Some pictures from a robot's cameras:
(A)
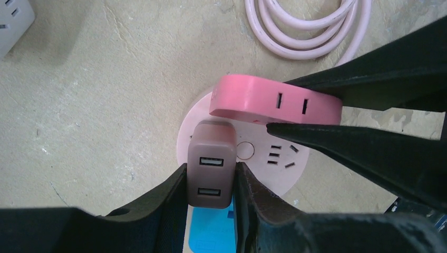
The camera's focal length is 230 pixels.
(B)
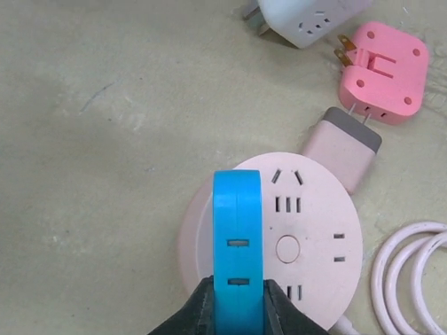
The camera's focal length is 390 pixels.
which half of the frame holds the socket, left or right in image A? left
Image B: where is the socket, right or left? right
